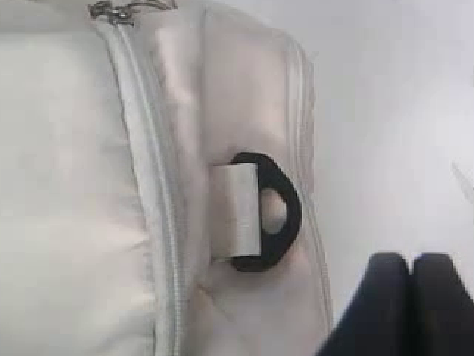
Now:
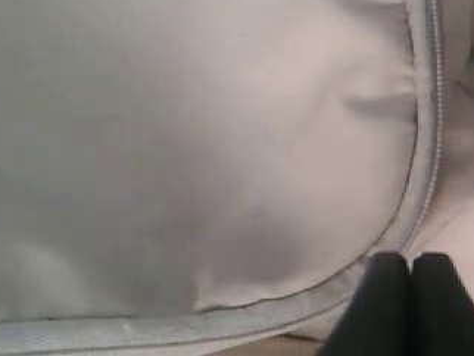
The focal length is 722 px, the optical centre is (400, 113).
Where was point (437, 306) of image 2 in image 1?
on the gripper
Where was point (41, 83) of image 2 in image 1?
out of view
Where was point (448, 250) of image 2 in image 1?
out of view
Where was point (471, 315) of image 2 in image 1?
on the gripper
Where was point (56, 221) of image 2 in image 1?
out of view
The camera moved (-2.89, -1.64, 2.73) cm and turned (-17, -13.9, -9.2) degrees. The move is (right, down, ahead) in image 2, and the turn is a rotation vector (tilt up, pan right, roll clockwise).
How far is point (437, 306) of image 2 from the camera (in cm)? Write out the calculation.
In image 1: it moves with the camera, so can't triangulate
Depth ≈ 9.6 cm
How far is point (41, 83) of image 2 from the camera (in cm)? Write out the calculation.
In image 1: out of view, so can't triangulate
Depth ≈ 20.5 cm
